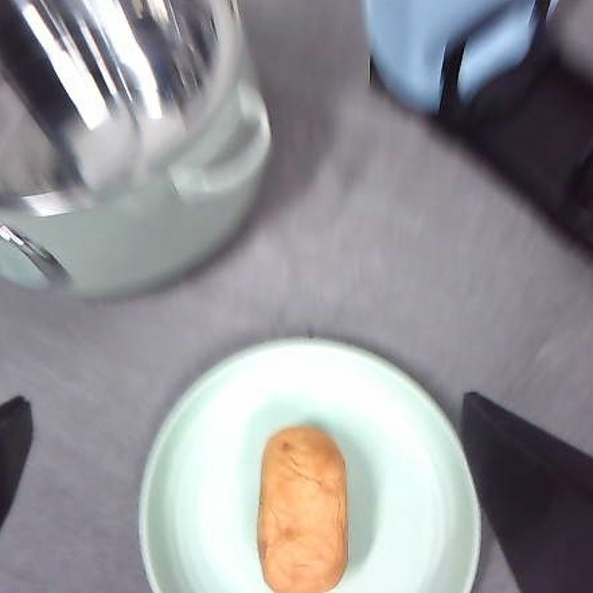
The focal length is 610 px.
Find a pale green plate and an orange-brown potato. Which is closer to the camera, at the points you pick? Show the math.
Pale green plate: pixel (196, 487), depth ≈ 39.1 cm
Orange-brown potato: pixel (303, 507), depth ≈ 33.5 cm
Compare the depths: 33.5 < 39.1
Answer: orange-brown potato
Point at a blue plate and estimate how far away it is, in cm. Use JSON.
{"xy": [451, 16], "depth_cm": 46.5}
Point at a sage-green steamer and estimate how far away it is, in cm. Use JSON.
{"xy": [75, 124], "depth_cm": 49.9}
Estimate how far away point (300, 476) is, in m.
0.342
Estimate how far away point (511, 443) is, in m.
0.100
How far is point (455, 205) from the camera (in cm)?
46.5
